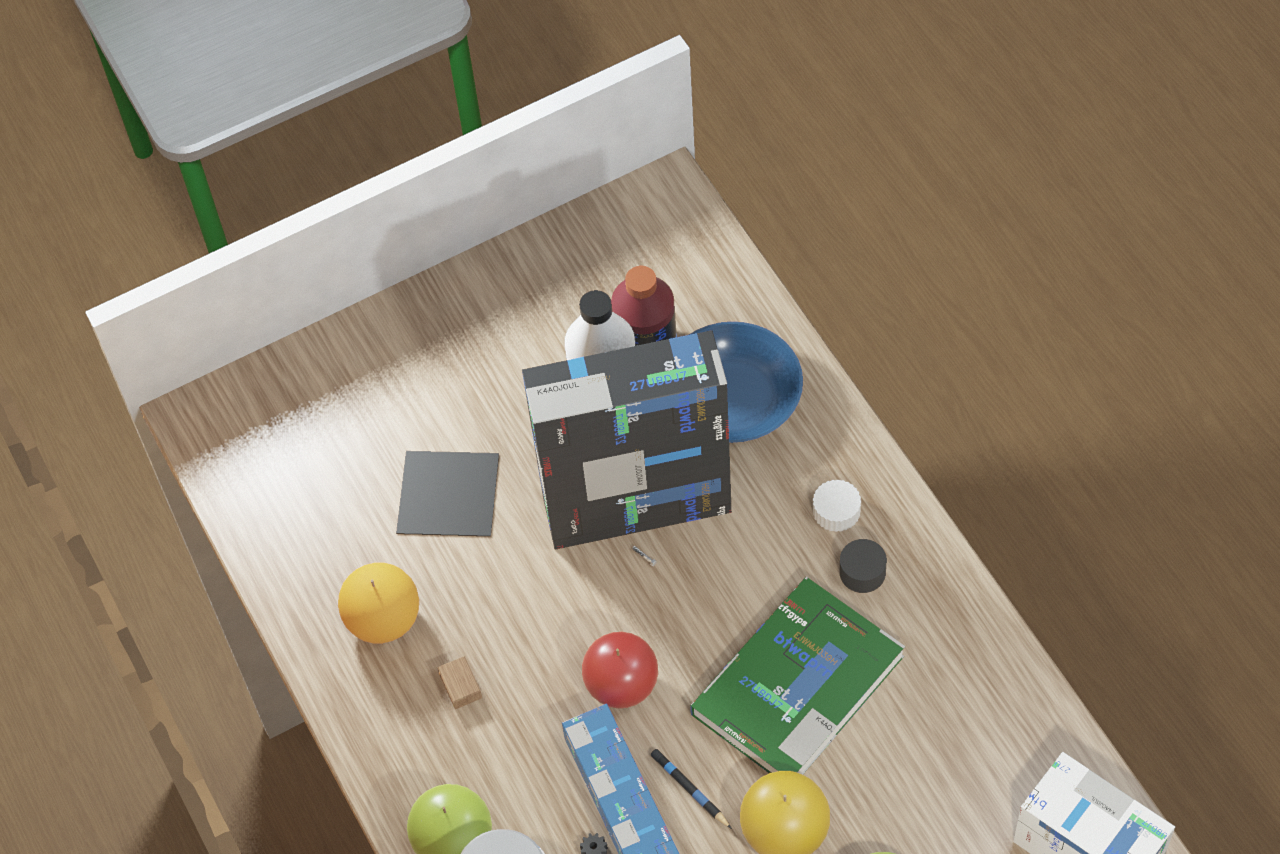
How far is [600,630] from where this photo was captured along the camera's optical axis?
95.25 inches

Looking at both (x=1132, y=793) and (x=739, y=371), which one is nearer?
(x=1132, y=793)

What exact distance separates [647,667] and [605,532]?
0.173 meters

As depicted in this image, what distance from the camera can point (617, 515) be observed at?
7.983 feet

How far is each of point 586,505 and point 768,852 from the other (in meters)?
0.376

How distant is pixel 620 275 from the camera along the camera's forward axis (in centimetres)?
262.5

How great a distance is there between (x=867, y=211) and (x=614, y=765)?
1.516 metres

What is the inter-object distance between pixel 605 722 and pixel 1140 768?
1098 mm

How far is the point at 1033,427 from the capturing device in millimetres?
3452

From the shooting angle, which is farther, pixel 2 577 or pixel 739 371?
pixel 2 577

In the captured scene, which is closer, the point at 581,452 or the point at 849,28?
the point at 581,452

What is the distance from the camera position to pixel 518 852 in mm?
2205

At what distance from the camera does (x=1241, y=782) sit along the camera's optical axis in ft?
10.425

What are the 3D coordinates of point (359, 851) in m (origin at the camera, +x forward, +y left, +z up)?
(3.188, 0.350, -0.530)

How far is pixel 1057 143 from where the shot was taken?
12.114 ft

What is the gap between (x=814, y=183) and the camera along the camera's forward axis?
12.063ft

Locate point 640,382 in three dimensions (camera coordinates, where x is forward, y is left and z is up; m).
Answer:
(2.276, 0.000, 0.040)
